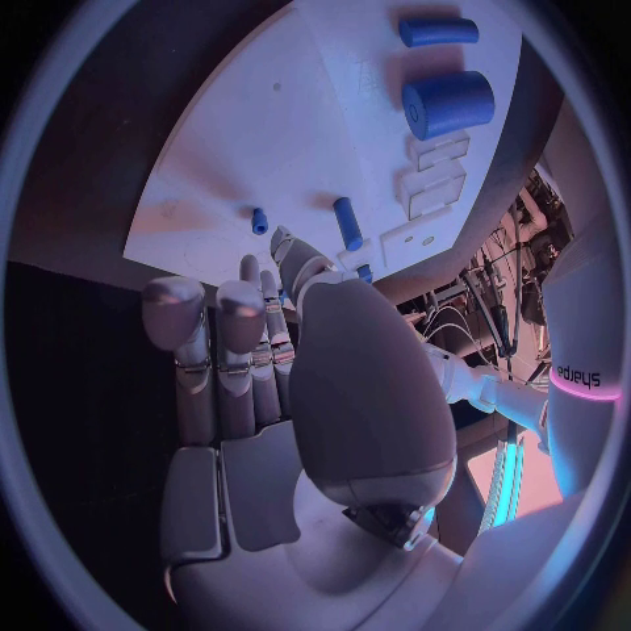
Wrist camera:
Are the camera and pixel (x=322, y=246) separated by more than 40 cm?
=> nope
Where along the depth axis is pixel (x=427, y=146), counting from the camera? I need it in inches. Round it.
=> 4 in
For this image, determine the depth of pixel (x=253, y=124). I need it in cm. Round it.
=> 8 cm
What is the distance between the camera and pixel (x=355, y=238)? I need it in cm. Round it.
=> 13 cm
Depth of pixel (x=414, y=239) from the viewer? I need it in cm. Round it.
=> 24 cm
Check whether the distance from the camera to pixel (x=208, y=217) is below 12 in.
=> yep
